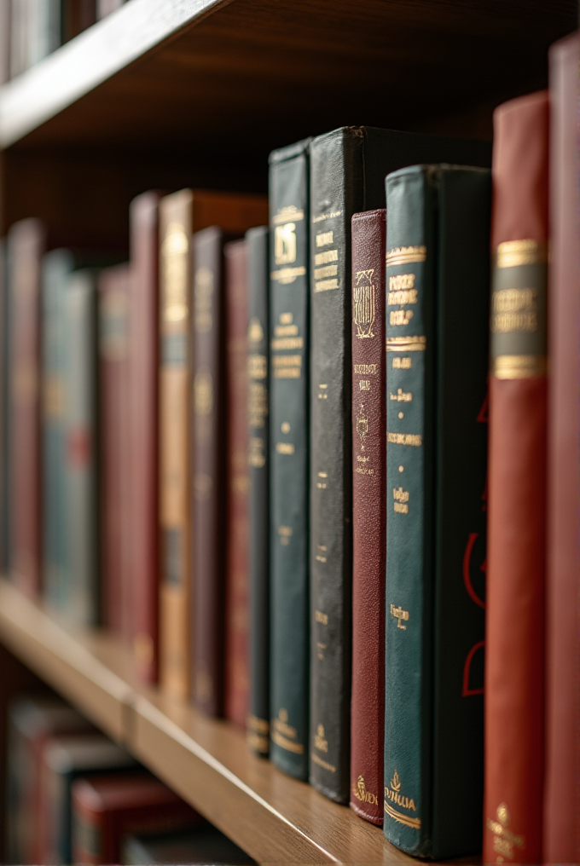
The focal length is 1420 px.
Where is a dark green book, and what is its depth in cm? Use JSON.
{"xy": [436, 503], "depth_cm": 48.9}
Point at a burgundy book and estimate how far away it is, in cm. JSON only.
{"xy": [368, 517], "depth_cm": 52.2}
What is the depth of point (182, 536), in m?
0.693
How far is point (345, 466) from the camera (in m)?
0.537
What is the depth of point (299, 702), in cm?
57.5
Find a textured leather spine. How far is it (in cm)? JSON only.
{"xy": [291, 456], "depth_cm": 57.5}
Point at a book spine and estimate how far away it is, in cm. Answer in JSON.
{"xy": [409, 509], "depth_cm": 49.4}
